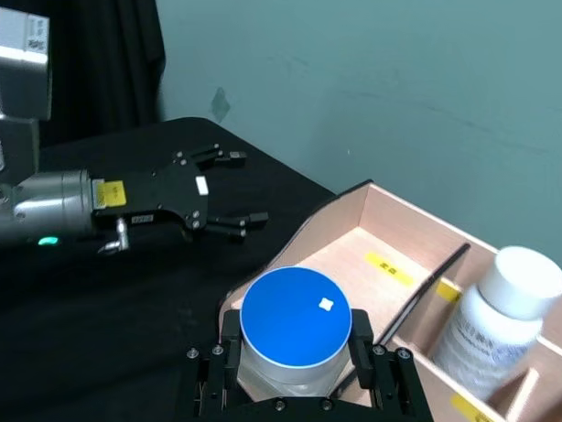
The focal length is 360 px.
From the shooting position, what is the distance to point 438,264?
0.33 meters

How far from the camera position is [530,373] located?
242mm

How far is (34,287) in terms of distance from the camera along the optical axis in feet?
1.28

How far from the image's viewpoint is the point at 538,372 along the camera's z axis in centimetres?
24.3

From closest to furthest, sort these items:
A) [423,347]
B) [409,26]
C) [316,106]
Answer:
[423,347]
[409,26]
[316,106]

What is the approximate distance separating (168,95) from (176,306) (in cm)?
68.8

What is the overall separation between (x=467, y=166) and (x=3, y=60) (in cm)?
44.3

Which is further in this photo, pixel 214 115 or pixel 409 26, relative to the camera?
pixel 214 115

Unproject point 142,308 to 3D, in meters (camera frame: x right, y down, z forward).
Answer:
(-0.147, 0.104, 0.379)

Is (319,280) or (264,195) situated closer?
(319,280)

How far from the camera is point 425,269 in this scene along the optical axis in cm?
34.3

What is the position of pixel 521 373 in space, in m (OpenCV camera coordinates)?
(0.169, 0.114, 0.252)

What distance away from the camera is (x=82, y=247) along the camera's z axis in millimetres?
447

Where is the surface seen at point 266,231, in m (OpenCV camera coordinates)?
(-0.020, 0.028, 0.505)

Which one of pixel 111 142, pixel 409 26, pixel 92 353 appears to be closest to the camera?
pixel 92 353

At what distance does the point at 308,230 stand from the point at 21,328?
0.977 ft

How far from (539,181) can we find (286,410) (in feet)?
1.31

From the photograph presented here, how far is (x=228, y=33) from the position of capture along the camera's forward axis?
0.66 meters

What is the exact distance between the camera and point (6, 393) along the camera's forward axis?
0.981ft

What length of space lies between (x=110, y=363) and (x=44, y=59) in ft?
0.87

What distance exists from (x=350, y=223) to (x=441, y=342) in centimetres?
15.7

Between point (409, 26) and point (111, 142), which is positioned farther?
point (111, 142)

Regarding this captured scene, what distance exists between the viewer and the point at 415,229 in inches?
13.33
